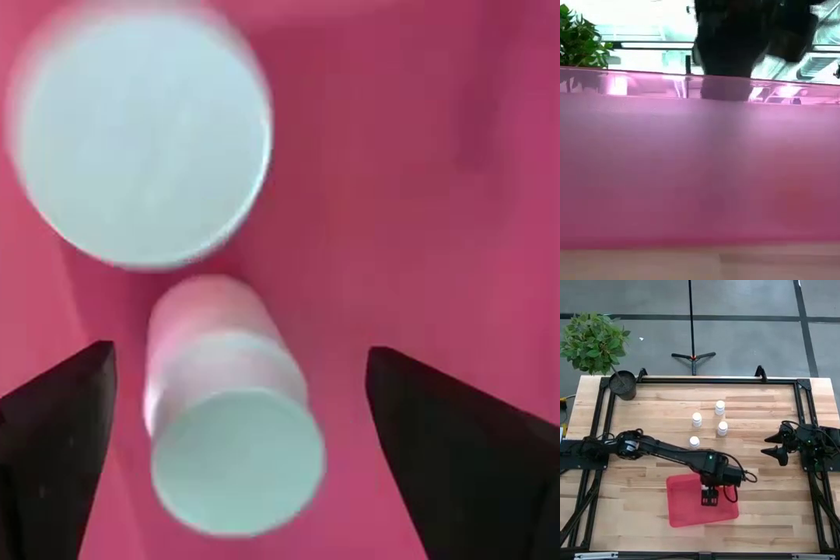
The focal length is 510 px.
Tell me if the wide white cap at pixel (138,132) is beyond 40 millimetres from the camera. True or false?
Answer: True.
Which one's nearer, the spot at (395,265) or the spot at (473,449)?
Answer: The spot at (473,449).
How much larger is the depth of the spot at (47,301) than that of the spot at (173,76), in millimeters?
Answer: Roughly 70 millimetres.
